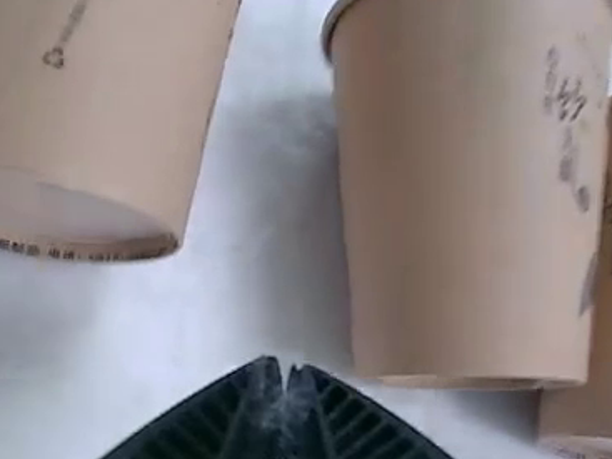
[INFO] depth of point x=594, y=167 (mm): 179
[INFO] point x=447, y=272 depth (from camera) (mm): 168
[INFO] sensor-to-point x=164, y=269 distance (mm): 192
[INFO] depth reading for point x=65, y=7 (mm): 144
[INFO] measured depth of point x=130, y=368 (mm): 179
[INFO] point x=557, y=332 camera distance (mm): 170
[INFO] point x=554, y=182 distance to camera (mm): 170
[INFO] point-to-point distance point x=447, y=272–point x=594, y=167 (mm): 45
